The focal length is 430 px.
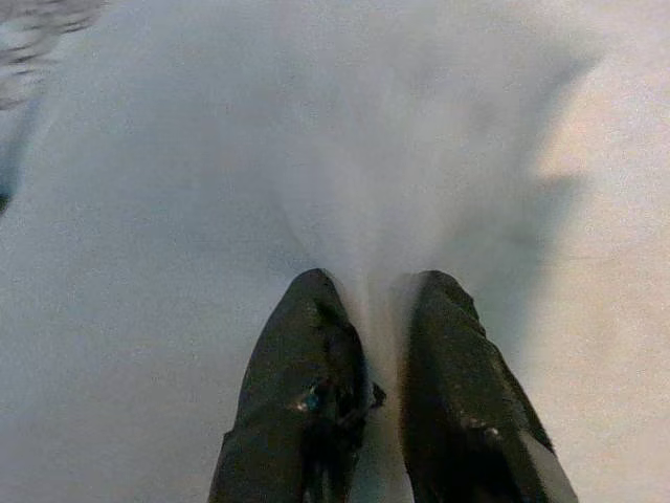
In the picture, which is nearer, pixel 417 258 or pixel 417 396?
pixel 417 396

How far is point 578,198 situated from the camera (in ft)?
0.394

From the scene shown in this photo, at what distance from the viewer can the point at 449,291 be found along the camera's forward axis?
8.2 centimetres

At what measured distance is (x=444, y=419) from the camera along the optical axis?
62 millimetres

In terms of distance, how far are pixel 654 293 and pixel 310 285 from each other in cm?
8.7

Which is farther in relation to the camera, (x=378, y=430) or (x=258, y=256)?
(x=258, y=256)

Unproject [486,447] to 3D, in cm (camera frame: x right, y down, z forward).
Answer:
(2.1, 2.7, 5.7)

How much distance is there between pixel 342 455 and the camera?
0.070m

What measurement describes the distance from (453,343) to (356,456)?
0.028 m

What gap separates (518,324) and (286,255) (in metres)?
0.061

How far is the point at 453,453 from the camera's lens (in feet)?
0.202

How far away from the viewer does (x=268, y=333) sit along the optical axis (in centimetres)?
7.9

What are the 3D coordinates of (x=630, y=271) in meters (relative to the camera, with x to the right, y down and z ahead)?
(0.078, 0.006, 0.111)

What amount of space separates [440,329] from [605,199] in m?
0.082

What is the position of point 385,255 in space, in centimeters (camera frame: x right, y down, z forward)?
(1.1, 0.2, 9.3)

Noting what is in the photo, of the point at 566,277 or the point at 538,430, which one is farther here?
the point at 566,277

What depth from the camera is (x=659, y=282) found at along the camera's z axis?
106 mm

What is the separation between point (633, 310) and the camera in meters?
0.105

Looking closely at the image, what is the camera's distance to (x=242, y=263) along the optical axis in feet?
0.359

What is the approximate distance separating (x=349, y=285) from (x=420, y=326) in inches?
0.90

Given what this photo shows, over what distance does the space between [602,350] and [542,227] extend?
0.034m
